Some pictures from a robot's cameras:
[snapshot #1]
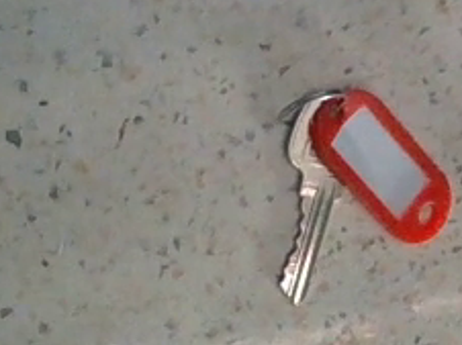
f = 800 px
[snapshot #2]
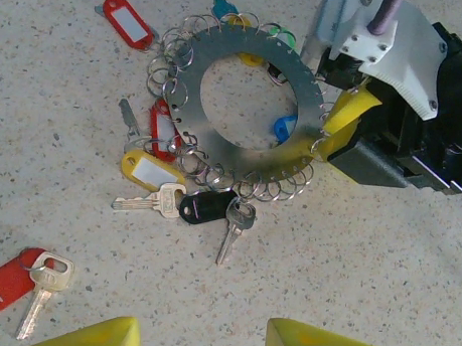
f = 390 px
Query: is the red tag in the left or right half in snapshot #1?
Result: right
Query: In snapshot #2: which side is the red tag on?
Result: left
